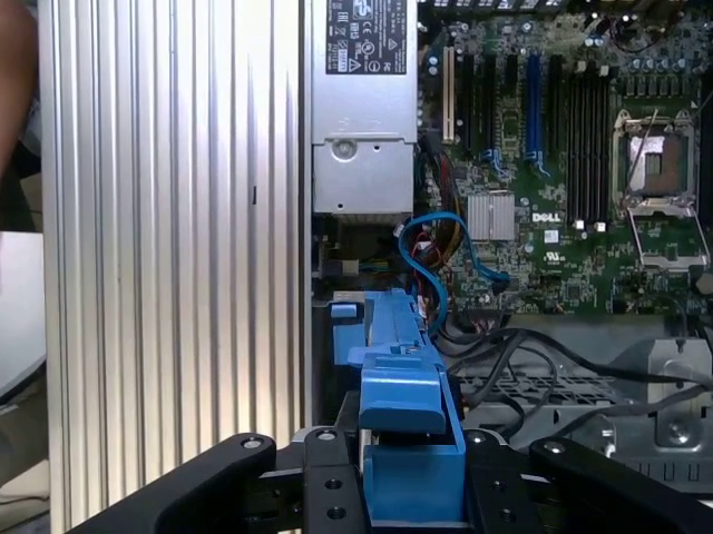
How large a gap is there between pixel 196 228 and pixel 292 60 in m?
0.190

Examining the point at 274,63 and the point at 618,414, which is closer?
the point at 618,414

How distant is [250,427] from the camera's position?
43.7 cm

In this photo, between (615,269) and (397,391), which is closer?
(397,391)

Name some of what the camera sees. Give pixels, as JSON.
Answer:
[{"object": "blue cable", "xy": [408, 249]}]

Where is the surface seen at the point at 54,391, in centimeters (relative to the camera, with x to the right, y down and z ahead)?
(-30.6, 12.0, 44.3)

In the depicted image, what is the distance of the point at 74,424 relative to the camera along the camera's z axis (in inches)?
17.37

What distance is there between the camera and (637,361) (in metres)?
0.353

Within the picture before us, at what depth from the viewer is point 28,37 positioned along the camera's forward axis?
1.664 ft

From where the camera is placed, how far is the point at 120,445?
1.440 ft

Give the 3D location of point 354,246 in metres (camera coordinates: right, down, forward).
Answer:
(-0.001, -0.025, 0.418)

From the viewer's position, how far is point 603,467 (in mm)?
99

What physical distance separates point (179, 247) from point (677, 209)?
47.9cm

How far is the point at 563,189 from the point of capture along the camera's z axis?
41.6 centimetres

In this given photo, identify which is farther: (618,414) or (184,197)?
(184,197)

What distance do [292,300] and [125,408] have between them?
7.92 inches

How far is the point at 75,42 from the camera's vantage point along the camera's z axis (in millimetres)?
428

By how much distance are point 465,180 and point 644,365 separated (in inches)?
8.50
